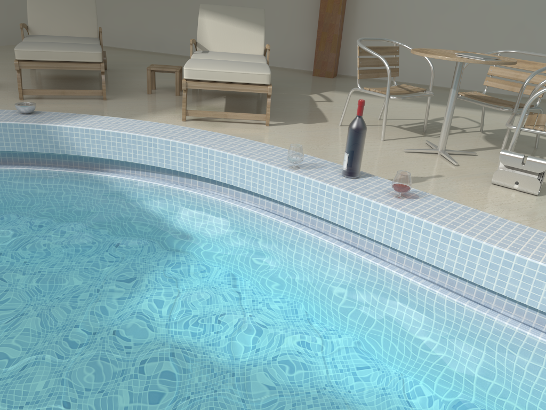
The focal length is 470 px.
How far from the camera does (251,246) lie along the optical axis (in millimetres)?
2572

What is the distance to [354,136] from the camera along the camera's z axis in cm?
259

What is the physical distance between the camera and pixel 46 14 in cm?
516

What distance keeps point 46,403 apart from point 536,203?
106 inches

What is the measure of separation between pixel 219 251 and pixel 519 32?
5.52m

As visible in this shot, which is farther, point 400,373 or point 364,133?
point 364,133

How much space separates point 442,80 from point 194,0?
386 centimetres

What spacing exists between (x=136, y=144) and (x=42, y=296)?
1.42 metres

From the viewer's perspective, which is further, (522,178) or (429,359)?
(522,178)

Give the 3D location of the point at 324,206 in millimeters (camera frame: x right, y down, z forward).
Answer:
(289, 7, 2625)

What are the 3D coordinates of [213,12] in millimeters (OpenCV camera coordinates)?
(-640, -2050, 5042)

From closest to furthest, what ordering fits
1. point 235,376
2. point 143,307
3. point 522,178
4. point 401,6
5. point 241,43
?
point 235,376, point 143,307, point 522,178, point 241,43, point 401,6

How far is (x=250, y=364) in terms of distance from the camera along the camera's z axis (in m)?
1.75

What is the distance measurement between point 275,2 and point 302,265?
5.47 metres

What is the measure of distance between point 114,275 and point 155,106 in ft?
8.00

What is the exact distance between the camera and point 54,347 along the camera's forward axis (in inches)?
68.9

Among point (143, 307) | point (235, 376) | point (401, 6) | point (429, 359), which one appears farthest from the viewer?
point (401, 6)

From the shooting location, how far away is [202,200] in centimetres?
308

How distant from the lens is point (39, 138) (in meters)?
3.26

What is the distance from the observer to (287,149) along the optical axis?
3.11 m

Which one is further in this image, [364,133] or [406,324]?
[364,133]

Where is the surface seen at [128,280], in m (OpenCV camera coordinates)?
(-0.67, 0.35, 2.19)

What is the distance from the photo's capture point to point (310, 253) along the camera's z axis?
8.36 ft
